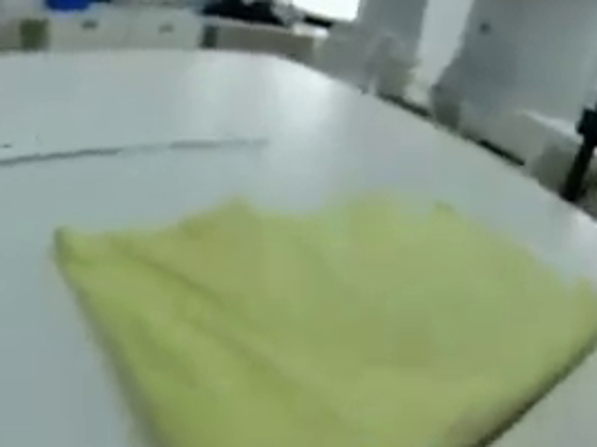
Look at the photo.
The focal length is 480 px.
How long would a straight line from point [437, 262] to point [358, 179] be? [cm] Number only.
14.4
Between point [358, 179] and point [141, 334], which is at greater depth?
point [358, 179]
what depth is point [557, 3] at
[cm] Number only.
393.3
